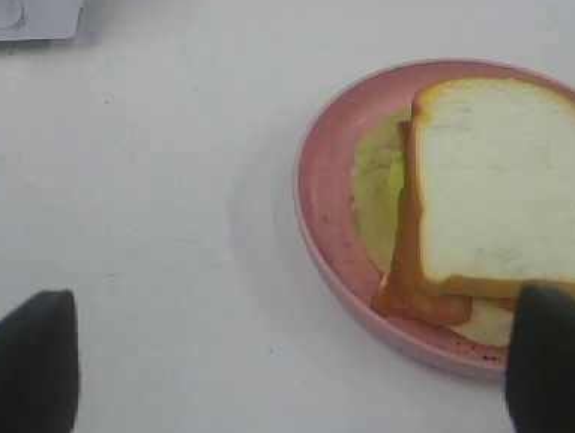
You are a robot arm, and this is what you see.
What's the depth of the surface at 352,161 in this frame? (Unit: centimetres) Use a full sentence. The z-distance from the camera to the surface at 352,161 is 44.4 cm.
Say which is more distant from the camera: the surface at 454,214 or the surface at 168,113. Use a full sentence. Between the surface at 454,214 and the surface at 168,113, the one lying at greater depth is the surface at 168,113.
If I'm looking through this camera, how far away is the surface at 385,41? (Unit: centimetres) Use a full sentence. Looking through the camera, the surface at 385,41 is about 53.0 cm away.
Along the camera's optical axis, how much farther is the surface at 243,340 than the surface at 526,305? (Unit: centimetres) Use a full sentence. How much farther the surface at 243,340 is than the surface at 526,305 from the camera: 27.6 cm.
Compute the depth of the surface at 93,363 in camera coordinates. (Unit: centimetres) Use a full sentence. The range from the camera to the surface at 93,363 is 38.3 cm.
